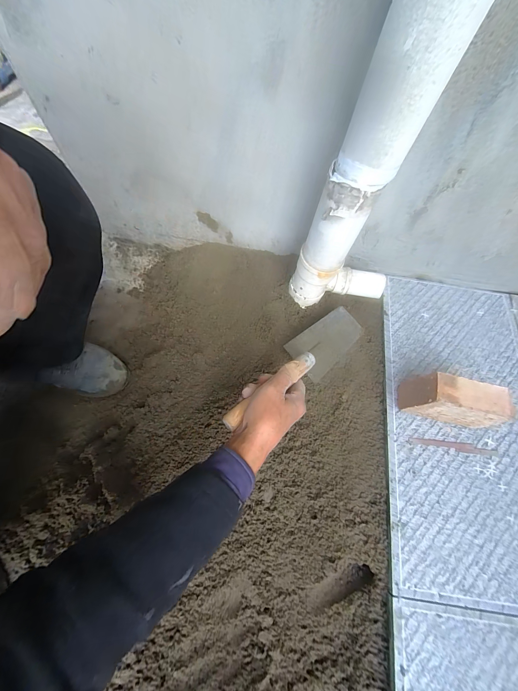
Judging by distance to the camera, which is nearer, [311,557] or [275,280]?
[311,557]

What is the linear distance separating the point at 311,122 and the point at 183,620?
723mm

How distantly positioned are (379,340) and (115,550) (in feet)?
1.77

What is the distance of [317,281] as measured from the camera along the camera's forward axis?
19.54 inches

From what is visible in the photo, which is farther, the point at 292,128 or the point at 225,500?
the point at 292,128

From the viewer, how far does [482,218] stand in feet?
1.54

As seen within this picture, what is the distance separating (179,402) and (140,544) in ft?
0.89

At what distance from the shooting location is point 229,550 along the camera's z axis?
414 mm

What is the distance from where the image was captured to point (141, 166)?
1.565 ft

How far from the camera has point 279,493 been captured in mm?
446

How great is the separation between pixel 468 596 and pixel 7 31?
995 millimetres

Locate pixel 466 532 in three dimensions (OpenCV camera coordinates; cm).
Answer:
(33.7, 30.2, 43.4)

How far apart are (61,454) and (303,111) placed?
27.26 inches

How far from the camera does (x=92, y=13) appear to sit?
31.2 cm

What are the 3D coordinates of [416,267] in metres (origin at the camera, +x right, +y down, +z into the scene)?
(0.349, -0.173, 0.593)

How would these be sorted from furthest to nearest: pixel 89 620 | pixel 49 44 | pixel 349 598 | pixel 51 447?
pixel 51 447 → pixel 349 598 → pixel 49 44 → pixel 89 620

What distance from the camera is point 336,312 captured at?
0.53 m

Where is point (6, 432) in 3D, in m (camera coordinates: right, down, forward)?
(-0.489, 0.168, 0.519)

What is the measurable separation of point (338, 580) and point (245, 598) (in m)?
0.15

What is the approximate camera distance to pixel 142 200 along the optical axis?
54.5 cm

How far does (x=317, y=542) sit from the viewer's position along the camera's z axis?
1.400ft

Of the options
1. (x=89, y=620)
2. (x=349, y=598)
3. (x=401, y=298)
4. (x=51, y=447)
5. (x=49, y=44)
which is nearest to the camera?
(x=89, y=620)

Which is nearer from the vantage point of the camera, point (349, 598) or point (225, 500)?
point (225, 500)
